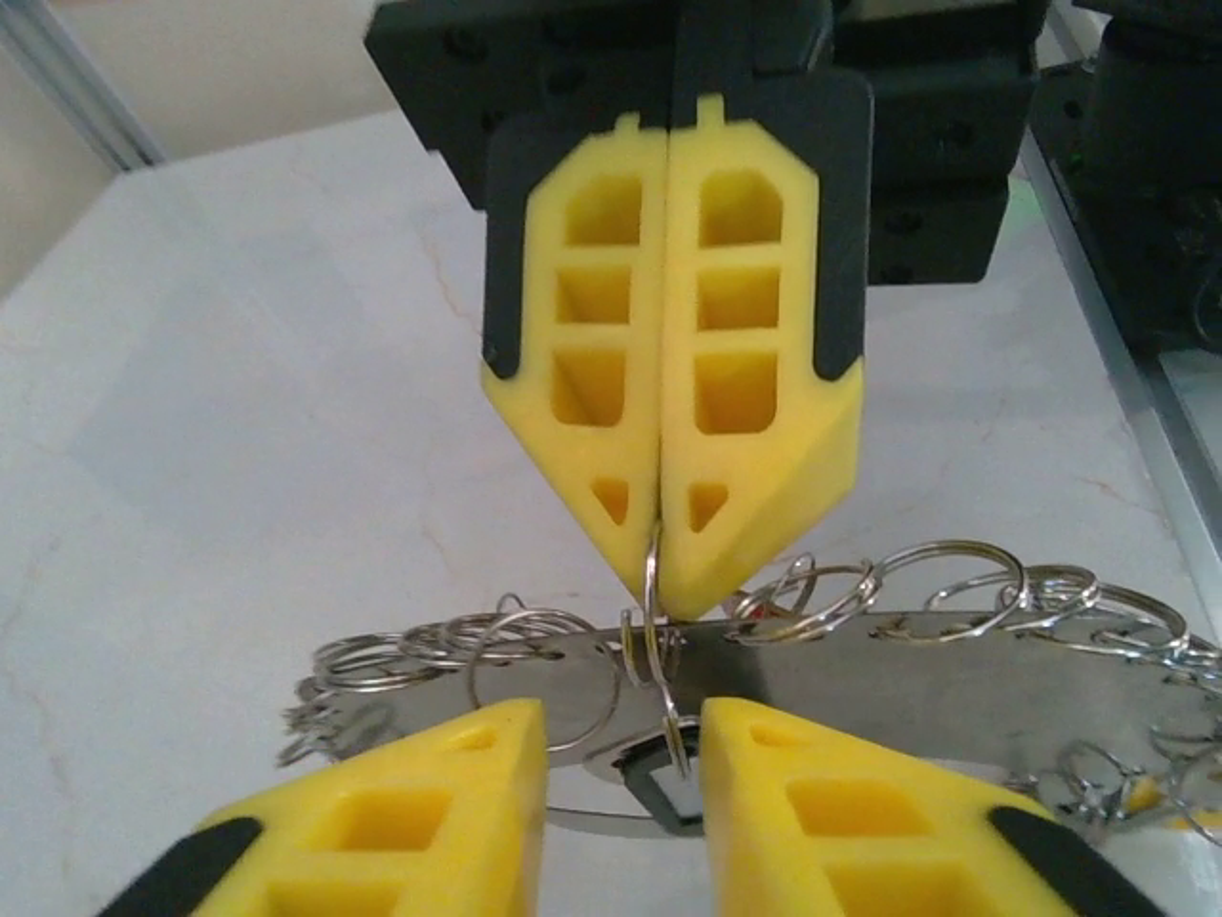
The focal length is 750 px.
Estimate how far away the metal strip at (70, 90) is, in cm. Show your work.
Physical span ≈ 4.8 cm
Edges: (56, 104), (96, 68)
Apparent span = √((96 - 56)² + (104 - 68)²) = 54 px
Distance from the camera = focal length × physical span / apparent span = 750 × 4.8 / 54 = 66.7 cm
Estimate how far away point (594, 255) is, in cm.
10.4
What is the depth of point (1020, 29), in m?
0.111
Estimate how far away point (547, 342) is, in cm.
10.4
